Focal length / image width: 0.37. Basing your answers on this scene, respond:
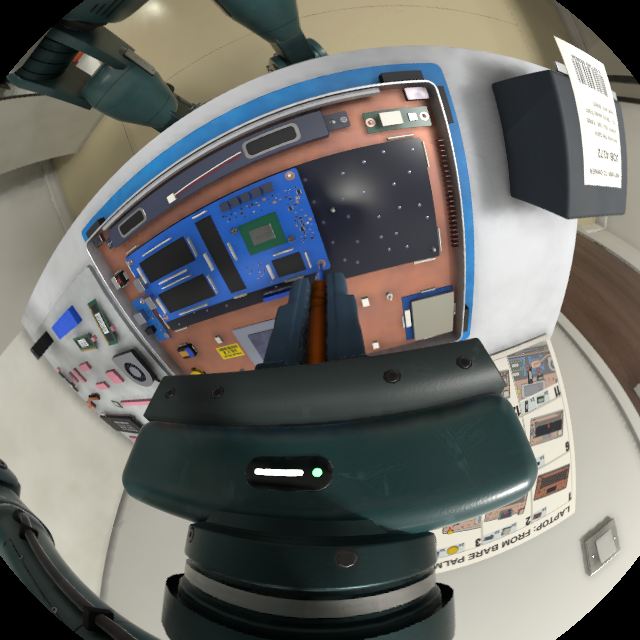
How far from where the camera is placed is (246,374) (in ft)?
0.229

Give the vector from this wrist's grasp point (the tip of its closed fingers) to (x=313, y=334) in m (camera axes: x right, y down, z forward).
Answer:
(-0.003, 0.026, -0.044)

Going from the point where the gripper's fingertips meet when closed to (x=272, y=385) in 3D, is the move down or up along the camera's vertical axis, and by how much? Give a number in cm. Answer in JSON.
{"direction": "down", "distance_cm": 3.8}

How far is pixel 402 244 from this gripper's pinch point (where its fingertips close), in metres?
0.080

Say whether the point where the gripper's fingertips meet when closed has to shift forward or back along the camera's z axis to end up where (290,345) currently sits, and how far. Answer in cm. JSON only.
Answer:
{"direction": "back", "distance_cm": 5.5}

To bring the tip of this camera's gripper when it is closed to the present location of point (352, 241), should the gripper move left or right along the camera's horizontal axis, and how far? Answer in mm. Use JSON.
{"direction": "right", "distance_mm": 25}

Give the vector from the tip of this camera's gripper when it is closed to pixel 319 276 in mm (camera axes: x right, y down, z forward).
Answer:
(-1, -9, 6)

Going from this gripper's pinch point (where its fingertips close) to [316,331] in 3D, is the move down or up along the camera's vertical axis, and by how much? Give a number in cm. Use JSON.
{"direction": "down", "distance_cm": 2.5}

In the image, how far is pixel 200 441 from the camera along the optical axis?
2.01 inches

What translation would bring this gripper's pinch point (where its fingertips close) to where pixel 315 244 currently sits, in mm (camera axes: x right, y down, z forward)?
(-4, -37, 24)

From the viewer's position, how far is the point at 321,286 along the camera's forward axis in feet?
0.464

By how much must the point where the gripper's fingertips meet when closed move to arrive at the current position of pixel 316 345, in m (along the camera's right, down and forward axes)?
(-0.002, 0.030, -0.051)

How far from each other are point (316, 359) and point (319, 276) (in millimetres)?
77

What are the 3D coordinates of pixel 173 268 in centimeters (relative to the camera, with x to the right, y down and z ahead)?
(-13.2, -4.6, 18.5)

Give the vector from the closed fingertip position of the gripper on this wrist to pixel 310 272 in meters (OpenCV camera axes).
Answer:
(-0.008, -0.018, 0.038)

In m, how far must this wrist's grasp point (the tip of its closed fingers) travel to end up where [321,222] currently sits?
0.055

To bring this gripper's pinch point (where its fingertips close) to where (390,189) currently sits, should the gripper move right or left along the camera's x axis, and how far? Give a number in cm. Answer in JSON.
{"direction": "right", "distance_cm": 5.1}

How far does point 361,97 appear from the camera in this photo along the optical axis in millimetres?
106
